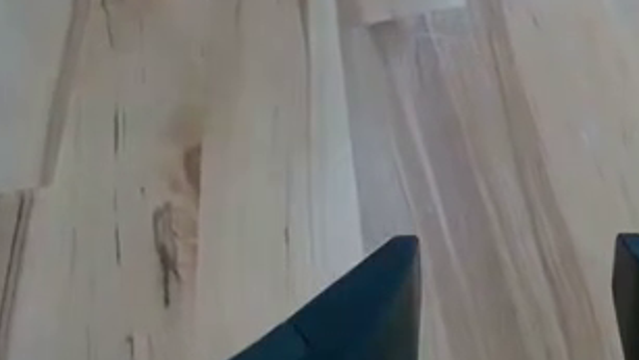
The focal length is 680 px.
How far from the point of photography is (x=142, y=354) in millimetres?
176

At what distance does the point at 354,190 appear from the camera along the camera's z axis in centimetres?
18.8

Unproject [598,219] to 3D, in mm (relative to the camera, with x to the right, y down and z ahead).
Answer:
(72, 10, 165)

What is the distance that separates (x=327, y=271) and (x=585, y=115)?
0.085 m

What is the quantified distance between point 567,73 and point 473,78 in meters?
0.028

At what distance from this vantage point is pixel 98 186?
210mm

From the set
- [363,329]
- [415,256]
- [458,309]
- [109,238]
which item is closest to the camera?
[363,329]

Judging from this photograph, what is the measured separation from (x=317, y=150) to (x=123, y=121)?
0.064m

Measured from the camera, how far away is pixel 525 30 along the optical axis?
0.679ft

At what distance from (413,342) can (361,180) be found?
3.74 inches

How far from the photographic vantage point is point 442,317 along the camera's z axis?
0.161 m

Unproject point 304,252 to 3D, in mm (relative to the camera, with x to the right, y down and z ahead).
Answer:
(-3, 19, 181)

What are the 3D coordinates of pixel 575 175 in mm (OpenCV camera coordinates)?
(69, -1, 174)

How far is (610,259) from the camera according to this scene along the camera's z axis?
15.8cm

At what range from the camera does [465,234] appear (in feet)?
0.565

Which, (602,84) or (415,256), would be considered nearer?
(415,256)

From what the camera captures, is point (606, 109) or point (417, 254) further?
point (606, 109)

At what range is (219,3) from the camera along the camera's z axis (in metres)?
0.245

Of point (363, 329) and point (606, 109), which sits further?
point (606, 109)

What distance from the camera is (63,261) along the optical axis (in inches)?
7.75

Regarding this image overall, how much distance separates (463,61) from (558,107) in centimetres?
3.4

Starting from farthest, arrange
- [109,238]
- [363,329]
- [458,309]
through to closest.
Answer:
[109,238]
[458,309]
[363,329]
